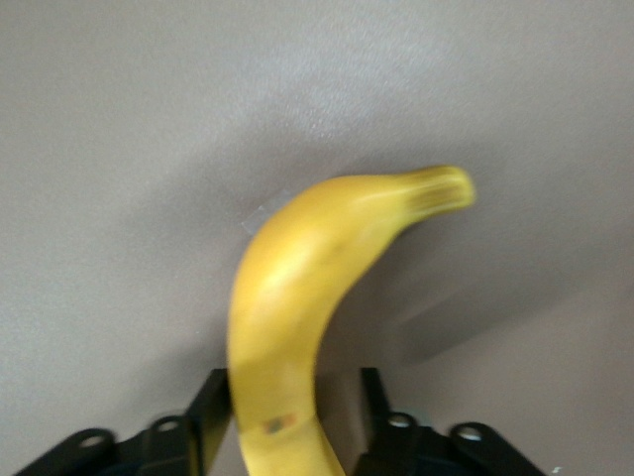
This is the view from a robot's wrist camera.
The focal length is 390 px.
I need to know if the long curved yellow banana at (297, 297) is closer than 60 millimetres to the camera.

No.

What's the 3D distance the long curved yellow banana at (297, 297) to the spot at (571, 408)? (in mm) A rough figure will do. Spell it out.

One hundred forty-three millimetres.

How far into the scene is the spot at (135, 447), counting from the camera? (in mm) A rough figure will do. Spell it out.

One hundred eleven millimetres.

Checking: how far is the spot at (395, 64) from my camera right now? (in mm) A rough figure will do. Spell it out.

One hundred forty millimetres.

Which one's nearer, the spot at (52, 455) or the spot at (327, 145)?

The spot at (52, 455).

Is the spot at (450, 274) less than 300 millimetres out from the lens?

Yes.

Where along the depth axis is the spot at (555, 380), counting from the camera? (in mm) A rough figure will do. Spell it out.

One hundred sixty-eight millimetres.

